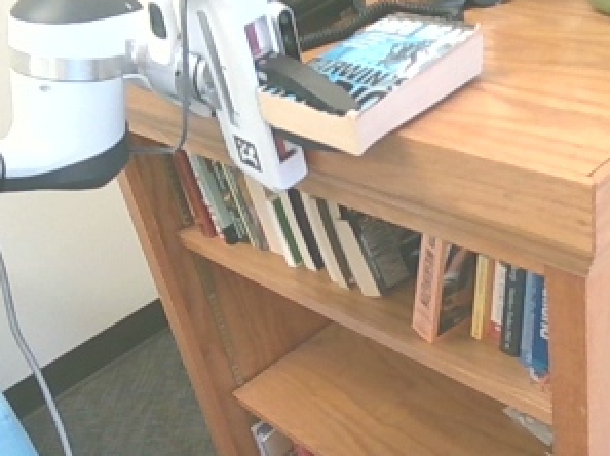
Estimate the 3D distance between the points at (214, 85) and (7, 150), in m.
0.18
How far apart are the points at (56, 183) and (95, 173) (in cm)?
3.4
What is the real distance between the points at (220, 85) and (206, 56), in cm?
2.8
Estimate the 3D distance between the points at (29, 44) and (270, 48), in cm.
19.8
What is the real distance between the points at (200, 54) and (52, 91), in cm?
12.8
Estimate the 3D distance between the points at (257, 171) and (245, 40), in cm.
14.1
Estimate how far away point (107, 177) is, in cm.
73.7
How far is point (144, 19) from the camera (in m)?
0.72
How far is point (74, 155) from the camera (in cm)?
71.0
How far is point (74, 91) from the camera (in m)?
0.69
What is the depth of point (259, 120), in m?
0.69
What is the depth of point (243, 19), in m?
0.63
